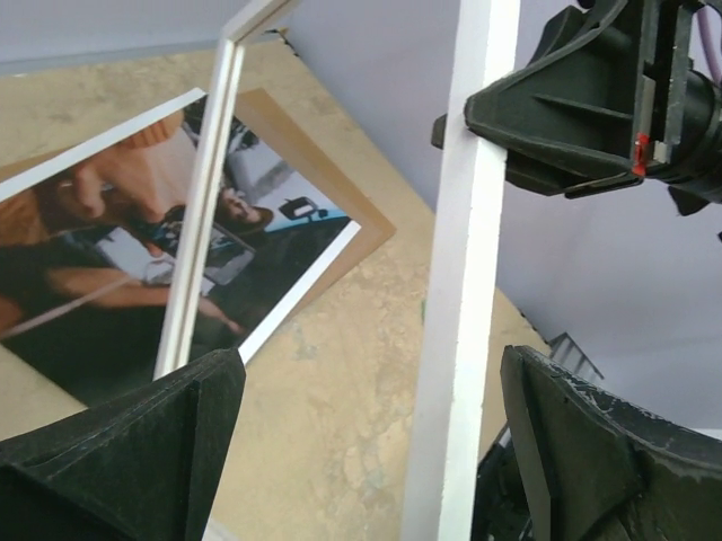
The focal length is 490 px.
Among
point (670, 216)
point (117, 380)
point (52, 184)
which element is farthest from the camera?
point (670, 216)

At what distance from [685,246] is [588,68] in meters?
0.514

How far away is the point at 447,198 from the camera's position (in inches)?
8.10

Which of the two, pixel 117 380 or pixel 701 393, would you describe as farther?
pixel 701 393

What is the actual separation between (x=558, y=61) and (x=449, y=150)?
6.4 cm

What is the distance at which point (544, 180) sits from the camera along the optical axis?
239mm

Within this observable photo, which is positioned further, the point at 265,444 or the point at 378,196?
the point at 378,196

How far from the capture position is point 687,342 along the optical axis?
2.173 feet

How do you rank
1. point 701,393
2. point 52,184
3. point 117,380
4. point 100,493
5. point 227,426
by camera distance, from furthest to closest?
point 701,393
point 52,184
point 117,380
point 227,426
point 100,493

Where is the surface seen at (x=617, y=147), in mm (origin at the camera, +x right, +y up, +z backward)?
(116, 56, -210)

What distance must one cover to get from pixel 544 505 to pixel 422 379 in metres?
0.084

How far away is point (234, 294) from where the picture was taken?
0.559 meters

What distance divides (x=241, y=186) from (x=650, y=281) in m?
0.581

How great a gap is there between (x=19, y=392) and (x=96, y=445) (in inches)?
16.99

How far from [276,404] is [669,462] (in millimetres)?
494

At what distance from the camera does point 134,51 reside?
68.0 cm

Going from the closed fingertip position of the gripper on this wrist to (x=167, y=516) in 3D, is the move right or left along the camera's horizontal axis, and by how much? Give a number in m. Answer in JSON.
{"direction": "left", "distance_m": 0.044}

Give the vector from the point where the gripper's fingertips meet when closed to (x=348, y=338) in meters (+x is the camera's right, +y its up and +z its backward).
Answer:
(-0.019, -0.058, -0.457)

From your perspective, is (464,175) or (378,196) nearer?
(464,175)

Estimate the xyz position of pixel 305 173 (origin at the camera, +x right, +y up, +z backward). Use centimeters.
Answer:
(-7.9, 14.0, -70.8)

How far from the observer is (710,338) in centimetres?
63.9

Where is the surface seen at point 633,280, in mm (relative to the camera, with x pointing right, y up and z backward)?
(398, -14, -676)

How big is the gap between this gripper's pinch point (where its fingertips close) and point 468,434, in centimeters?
6.1

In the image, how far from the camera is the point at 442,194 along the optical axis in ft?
0.683

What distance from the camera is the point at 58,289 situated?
47.9cm

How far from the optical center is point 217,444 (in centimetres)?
12.9

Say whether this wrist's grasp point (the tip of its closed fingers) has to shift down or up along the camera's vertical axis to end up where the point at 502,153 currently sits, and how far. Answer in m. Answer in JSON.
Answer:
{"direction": "up", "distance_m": 0.077}
